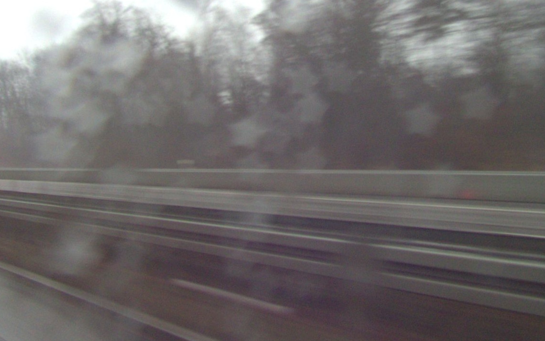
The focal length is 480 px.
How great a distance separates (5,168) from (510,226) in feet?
30.9

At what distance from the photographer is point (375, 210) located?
3705 mm

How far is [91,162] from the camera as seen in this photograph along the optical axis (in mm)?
67703

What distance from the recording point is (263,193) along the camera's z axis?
14.8 feet

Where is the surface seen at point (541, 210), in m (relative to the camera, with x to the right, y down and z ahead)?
(1.73, 0.24, 3.05)

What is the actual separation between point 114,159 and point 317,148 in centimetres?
5882

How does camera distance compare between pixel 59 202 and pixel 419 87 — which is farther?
pixel 419 87

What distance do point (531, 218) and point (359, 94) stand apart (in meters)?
33.5

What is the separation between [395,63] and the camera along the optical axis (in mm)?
35719

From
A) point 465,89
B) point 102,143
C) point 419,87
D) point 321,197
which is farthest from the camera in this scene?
point 102,143

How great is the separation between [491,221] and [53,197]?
721 cm

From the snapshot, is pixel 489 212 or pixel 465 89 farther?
pixel 465 89

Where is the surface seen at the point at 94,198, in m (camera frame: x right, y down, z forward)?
(-2.61, 0.39, 7.09)

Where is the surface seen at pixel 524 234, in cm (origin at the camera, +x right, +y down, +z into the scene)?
(185, 46, 350)

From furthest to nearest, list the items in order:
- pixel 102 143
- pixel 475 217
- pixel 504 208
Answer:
1. pixel 102 143
2. pixel 475 217
3. pixel 504 208

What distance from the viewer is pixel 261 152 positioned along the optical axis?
14.8ft

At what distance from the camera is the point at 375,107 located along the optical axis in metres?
37.4

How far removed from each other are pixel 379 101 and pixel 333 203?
3482cm

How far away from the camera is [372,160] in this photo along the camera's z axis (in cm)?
379

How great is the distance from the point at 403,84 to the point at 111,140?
130ft

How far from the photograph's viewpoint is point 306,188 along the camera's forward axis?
4.22 meters

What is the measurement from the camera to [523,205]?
303 cm

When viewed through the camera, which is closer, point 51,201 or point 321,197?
point 321,197
